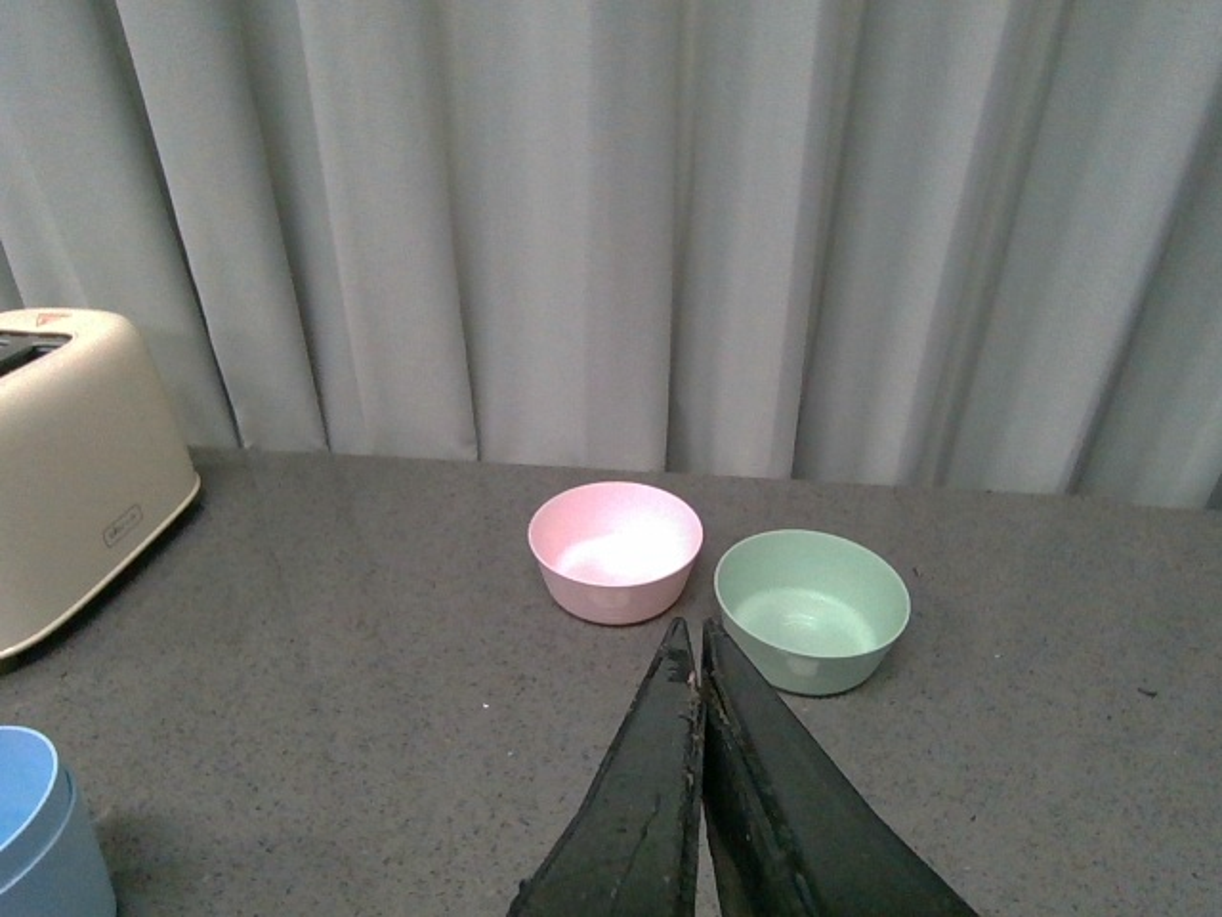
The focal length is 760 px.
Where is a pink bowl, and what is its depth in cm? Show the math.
Pixel: (613, 543)
Edge pixels: (533, 553), (697, 553)
Apparent size = 697 - 533 = 164 px
Actual size: about 11.3 cm
Distance = focal length * actual size / apparent size = 760 * 11.3 / 164 = 52.4 cm
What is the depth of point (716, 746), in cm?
7.7
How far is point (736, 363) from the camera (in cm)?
63.3
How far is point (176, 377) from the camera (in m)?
0.669
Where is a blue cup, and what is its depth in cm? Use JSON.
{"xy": [52, 868], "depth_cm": 29.2}
